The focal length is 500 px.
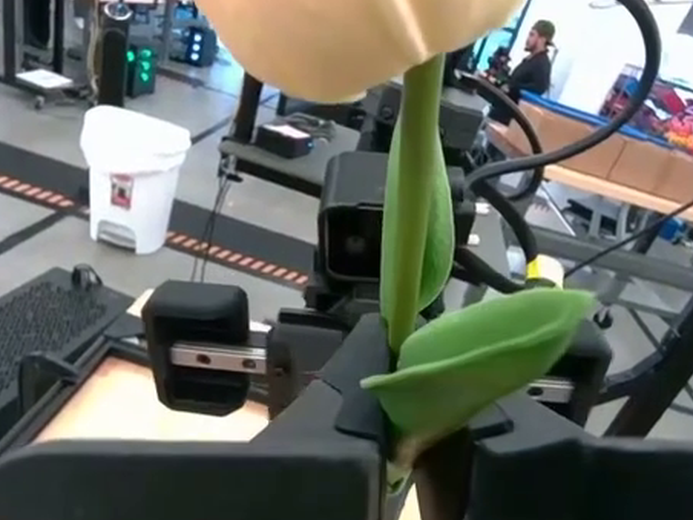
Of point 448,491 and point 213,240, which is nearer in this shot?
point 448,491

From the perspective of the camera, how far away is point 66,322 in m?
1.140

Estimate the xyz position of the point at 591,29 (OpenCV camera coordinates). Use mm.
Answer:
(1839, -1730, 3702)

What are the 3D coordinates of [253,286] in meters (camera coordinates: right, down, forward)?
(-0.493, 0.139, 2.644)

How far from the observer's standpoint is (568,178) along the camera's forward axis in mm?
2270

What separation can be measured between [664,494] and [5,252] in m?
2.788

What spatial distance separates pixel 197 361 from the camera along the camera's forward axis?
0.210m

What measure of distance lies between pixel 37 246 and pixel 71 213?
381mm

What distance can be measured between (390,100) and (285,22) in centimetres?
18.0

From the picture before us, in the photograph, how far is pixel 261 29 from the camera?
0.239 feet

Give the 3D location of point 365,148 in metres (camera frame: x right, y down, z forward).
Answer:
(0.010, -0.059, 0.261)

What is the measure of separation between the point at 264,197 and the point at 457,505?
12.258 ft

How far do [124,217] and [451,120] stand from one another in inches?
99.01

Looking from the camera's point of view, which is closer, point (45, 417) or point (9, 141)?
point (45, 417)

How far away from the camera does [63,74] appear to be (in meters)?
4.422

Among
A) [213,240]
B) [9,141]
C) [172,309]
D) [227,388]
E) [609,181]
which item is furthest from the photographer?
[9,141]

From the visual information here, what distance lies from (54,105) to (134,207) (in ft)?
7.874

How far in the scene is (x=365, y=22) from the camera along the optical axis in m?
0.069

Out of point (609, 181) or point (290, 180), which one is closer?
point (290, 180)

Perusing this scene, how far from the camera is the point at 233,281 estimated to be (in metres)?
2.625

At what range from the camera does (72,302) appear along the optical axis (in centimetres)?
120.5

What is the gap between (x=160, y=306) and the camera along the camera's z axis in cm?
19.8

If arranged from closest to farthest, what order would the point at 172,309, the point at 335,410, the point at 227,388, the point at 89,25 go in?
the point at 335,410, the point at 172,309, the point at 227,388, the point at 89,25
